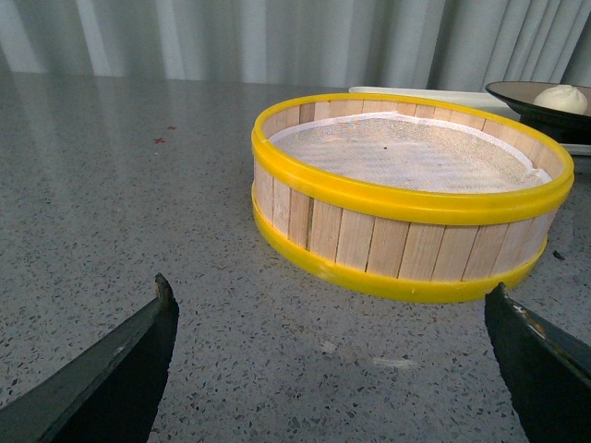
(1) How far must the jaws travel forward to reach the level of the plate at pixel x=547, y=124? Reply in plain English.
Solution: The forward distance from the fingertips along the gripper's axis to the plate at pixel x=547, y=124 is 12.6 inches.
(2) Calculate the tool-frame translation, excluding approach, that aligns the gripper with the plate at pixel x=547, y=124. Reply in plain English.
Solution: In the tool frame, pointing the fingers straight at the plate at pixel x=547, y=124 calls for a shift of 10.4 inches to the right and 1.3 inches down.
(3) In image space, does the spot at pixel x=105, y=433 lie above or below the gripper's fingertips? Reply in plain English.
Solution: The spot at pixel x=105, y=433 appears below the gripper's fingertips in the photo.
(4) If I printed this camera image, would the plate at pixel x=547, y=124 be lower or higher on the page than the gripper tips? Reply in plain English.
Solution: In the camera image, the plate at pixel x=547, y=124 appears higher than the gripper tips.
